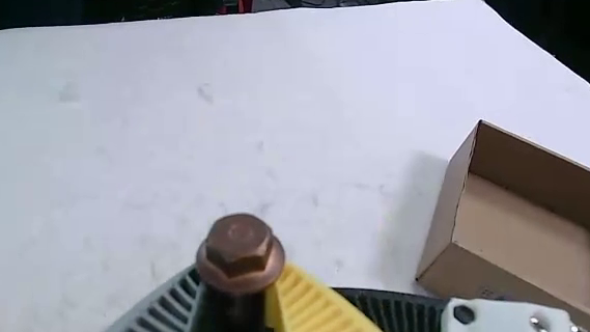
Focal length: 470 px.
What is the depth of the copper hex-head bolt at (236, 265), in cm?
11.6
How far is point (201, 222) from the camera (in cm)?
34.0
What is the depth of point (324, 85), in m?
0.480
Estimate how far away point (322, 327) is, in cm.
9.8
